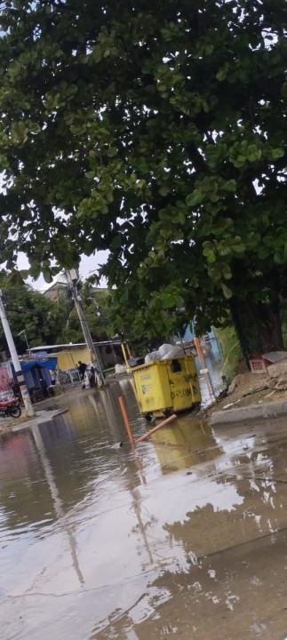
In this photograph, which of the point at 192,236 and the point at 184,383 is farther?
the point at 184,383

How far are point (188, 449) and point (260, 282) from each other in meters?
2.88

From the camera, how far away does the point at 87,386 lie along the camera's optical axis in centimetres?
3750

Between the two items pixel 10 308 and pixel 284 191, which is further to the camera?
pixel 10 308

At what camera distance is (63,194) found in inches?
346

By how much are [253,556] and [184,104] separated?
6205 mm

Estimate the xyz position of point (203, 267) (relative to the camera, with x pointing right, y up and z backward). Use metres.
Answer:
(0.82, 0.72, -8.92)

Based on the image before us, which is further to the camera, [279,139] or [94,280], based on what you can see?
[94,280]

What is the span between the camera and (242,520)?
181 inches

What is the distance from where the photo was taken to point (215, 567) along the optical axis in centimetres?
388

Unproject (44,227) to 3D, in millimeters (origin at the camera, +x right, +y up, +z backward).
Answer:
(-1450, 1365, -9617)

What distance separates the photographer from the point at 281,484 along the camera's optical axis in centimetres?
517

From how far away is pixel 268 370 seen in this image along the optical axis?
31.3ft

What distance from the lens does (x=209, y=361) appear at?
31594mm

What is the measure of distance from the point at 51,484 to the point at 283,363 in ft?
11.9

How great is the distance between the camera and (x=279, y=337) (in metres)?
10.2

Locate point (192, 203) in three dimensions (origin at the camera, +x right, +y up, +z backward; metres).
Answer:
(0.60, 1.44, -8.07)

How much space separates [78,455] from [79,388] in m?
30.2

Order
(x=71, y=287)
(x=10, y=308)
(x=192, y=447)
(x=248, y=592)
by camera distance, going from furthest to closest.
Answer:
(x=10, y=308) > (x=71, y=287) > (x=192, y=447) > (x=248, y=592)

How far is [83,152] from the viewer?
9.16m

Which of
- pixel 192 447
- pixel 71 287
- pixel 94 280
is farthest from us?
pixel 71 287

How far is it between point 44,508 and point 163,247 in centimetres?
351

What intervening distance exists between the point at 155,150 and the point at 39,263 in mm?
2283
